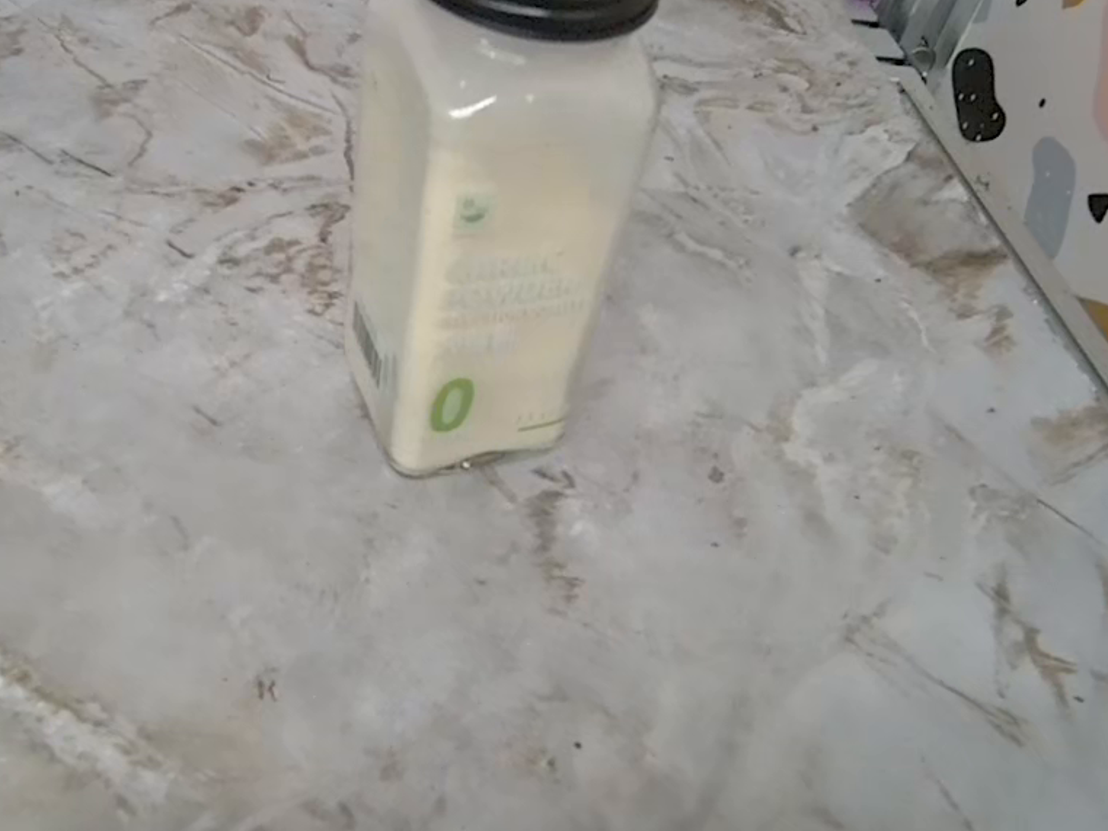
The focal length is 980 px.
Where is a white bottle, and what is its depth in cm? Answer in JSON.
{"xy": [510, 96], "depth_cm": 15.2}
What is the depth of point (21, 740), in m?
0.167
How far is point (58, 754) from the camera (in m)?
0.166
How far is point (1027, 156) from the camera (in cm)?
39.5
